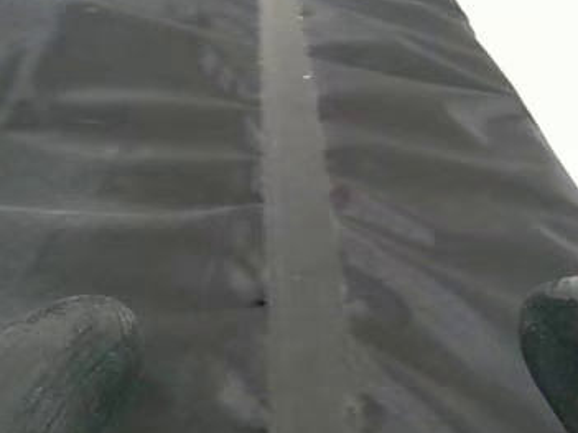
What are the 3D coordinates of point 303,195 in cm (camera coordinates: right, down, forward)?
(0.4, -0.5, 17.3)

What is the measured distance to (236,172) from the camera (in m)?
0.172

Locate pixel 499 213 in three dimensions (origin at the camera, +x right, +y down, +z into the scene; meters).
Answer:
(0.059, -0.001, 0.188)

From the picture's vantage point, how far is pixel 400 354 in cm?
13.6

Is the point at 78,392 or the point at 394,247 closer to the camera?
the point at 78,392

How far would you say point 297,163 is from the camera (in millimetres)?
183

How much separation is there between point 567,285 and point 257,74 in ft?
0.485

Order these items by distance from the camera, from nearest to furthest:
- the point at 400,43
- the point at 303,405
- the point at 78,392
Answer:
the point at 78,392, the point at 303,405, the point at 400,43

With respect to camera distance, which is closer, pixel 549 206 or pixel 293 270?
pixel 293 270

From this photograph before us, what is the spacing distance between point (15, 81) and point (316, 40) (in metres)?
0.121

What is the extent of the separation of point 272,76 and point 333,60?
0.115 ft

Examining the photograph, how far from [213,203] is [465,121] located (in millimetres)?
113

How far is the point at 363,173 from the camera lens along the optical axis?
0.189m

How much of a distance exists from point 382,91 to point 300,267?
0.349ft

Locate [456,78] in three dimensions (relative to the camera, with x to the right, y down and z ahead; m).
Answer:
(0.065, -0.054, 0.263)

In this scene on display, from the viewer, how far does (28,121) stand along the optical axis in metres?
0.166

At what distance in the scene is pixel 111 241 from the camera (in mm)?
140

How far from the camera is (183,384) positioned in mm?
119

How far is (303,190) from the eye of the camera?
0.571ft

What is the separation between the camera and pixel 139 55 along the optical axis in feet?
0.674

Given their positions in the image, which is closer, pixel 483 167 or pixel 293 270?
pixel 293 270

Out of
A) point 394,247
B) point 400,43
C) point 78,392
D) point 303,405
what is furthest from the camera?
point 400,43

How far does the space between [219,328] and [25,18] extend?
0.394ft
